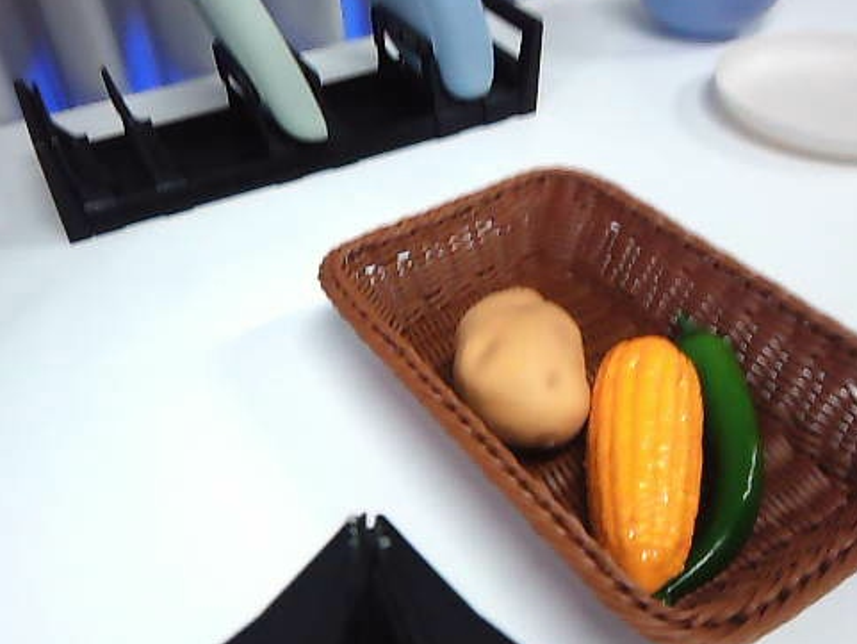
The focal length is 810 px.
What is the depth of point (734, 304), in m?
0.433
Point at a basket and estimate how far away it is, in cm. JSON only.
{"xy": [489, 245], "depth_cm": 51.0}
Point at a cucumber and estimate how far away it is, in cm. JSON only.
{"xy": [729, 452], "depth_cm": 37.9}
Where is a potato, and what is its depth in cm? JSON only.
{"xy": [519, 366], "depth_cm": 38.0}
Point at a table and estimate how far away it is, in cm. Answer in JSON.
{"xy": [54, 414], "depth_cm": 47.7}
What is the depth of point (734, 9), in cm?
72.6
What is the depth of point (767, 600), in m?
0.307
